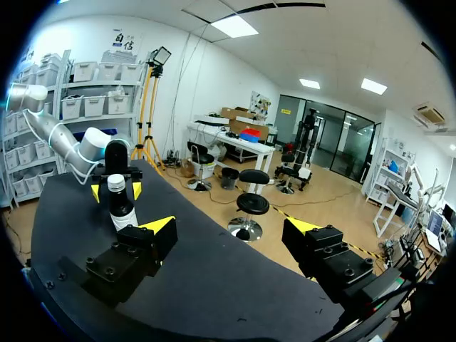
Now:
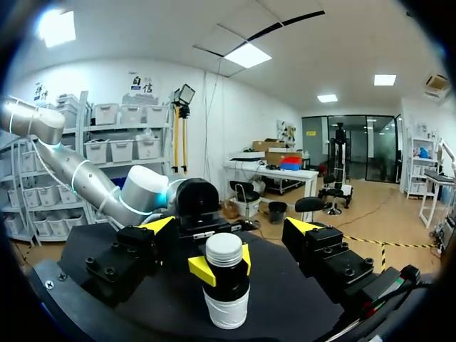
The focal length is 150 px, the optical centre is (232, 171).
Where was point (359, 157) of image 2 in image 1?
[330, 147]
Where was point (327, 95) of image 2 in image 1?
[310, 80]
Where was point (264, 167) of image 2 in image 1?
[224, 133]
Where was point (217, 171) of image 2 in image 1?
[181, 130]
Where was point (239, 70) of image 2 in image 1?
[224, 38]
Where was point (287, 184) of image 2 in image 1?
[247, 154]
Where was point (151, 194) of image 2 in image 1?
[97, 148]
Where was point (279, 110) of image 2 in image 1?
[258, 82]
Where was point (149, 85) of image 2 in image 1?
[131, 42]
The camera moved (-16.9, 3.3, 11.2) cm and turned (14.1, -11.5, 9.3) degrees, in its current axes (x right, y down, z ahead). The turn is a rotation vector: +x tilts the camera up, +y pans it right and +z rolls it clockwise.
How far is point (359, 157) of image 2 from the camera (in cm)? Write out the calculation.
In image 1: (330, 147)
Lens distortion: too large to triangulate
Estimated depth: about 329.4 cm
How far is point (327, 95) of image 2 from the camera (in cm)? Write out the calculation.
In image 1: (310, 80)
Lens distortion: too large to triangulate
Estimated depth: about 279.7 cm
